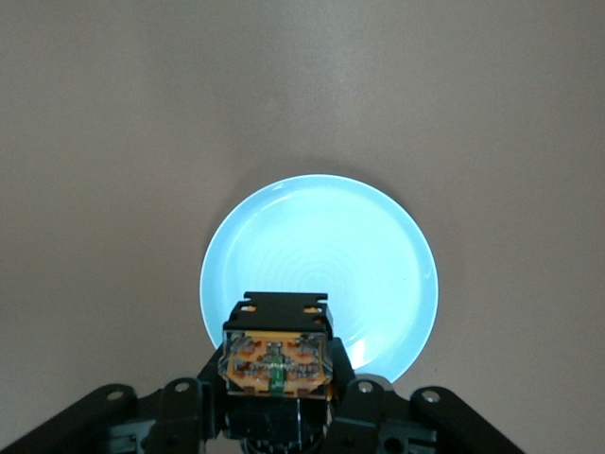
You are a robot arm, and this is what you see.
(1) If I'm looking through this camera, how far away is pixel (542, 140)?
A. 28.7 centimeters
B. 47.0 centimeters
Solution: A.
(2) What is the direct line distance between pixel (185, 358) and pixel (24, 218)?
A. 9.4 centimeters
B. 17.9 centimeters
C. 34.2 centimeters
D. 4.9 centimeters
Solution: B.
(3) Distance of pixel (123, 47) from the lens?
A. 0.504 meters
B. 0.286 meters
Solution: B.
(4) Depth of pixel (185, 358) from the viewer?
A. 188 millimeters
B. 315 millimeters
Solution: B.
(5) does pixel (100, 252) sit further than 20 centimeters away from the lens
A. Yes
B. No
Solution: A.
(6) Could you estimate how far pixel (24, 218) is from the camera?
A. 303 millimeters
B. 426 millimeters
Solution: A.
